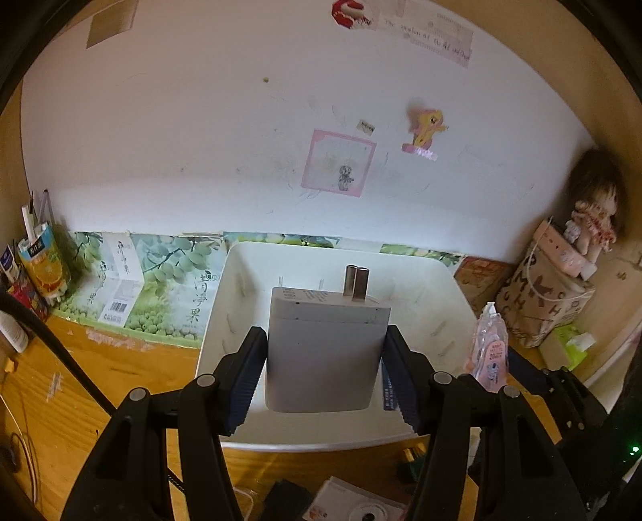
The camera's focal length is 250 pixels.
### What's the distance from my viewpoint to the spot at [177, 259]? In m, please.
About 0.313 m

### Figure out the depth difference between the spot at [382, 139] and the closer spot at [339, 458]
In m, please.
About 0.040 m

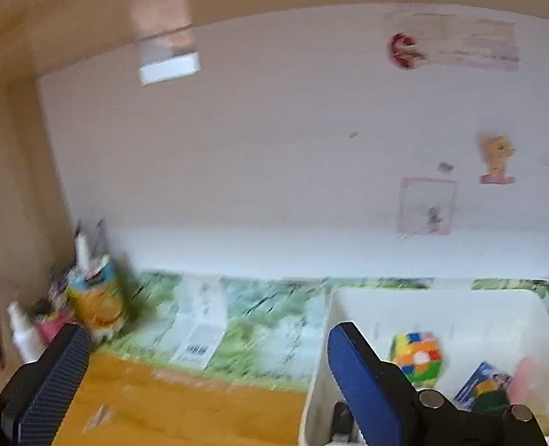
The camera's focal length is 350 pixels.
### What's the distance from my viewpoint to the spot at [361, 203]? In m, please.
About 0.422 m

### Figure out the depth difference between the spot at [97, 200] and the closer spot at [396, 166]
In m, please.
About 0.108 m

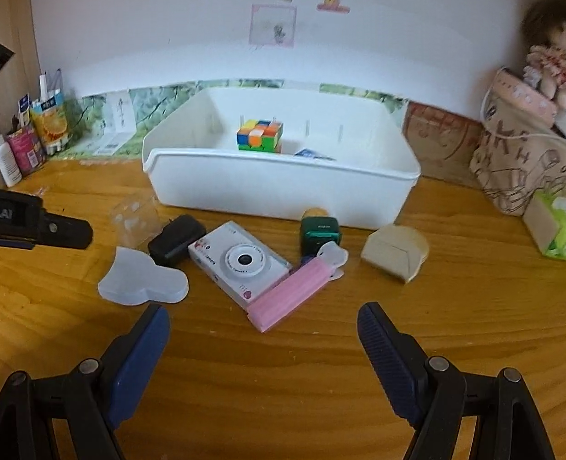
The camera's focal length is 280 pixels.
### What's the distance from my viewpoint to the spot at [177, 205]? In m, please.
About 0.327 m

